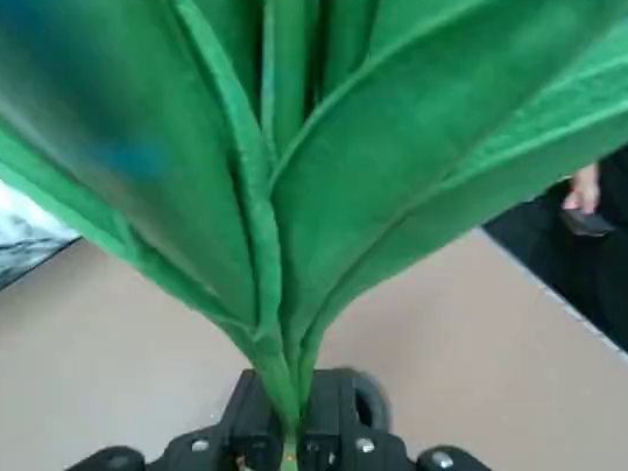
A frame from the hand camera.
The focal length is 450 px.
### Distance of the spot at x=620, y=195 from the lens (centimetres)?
Around 110.7 centimetres

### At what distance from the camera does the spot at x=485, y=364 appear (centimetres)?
Around 68.2 centimetres

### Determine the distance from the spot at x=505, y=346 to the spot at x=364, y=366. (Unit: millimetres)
Around 243 millimetres

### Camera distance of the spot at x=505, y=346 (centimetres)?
Around 70.4 centimetres

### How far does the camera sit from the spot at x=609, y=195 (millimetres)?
Around 1131 millimetres

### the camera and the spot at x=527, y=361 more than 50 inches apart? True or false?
False

